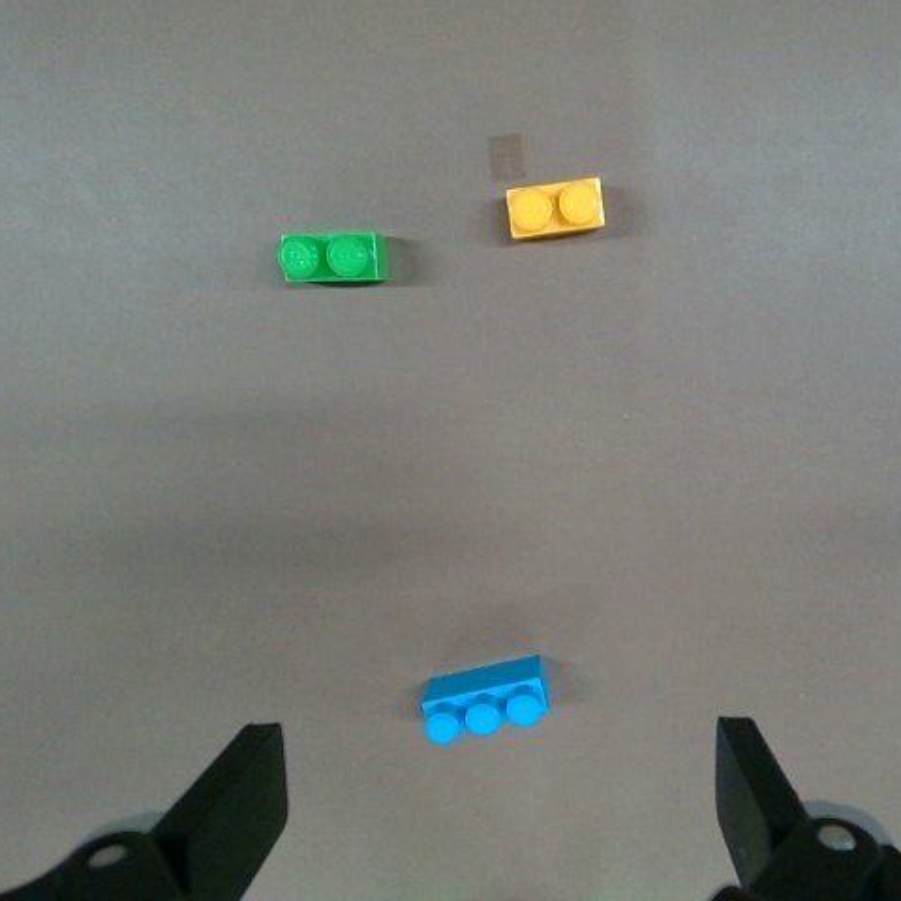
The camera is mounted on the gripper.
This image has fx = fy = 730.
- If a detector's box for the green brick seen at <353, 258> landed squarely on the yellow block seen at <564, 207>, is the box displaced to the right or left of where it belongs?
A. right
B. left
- A
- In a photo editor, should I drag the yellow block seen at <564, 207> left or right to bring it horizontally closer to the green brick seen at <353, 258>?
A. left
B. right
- A
